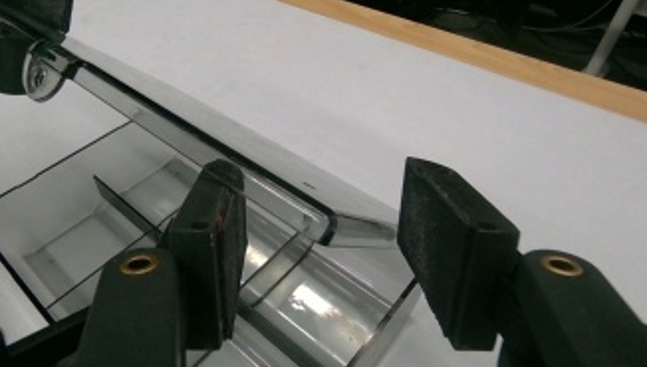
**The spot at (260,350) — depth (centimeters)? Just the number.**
20

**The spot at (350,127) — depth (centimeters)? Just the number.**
31

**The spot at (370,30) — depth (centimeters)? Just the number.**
41

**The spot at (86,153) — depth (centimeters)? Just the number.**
23

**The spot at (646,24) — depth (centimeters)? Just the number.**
166

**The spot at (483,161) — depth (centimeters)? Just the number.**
29

